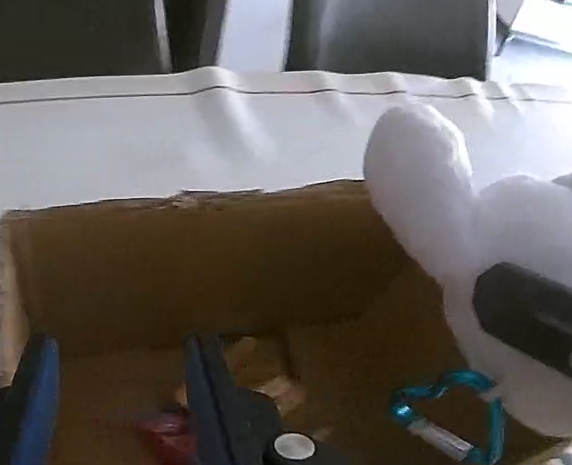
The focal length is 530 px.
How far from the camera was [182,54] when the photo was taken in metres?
1.60

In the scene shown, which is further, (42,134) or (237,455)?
(42,134)

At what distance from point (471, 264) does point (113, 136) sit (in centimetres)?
37.1

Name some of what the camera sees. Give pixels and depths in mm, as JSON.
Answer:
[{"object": "blue metal carabiner clip", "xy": [458, 417], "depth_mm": 288}, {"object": "cardboard box", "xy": [170, 250], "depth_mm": 231}]

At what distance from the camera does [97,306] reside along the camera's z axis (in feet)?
0.82

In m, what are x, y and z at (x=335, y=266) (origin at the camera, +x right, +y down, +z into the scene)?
(0.028, 0.019, 0.296)

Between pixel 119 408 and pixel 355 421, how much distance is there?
151 millimetres

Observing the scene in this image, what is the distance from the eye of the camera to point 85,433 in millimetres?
273

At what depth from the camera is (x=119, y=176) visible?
0.41 meters

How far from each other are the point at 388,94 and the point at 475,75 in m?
0.27

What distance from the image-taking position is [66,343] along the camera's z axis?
0.902 feet

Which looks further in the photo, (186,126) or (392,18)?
(392,18)

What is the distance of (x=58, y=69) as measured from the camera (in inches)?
18.23

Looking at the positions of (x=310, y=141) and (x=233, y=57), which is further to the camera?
(x=233, y=57)

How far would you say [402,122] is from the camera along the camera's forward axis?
0.15 metres

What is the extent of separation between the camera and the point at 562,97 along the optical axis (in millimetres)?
753

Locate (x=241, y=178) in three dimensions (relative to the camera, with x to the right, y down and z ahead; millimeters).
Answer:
(-37, -45, 446)

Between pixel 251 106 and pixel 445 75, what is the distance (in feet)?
1.22
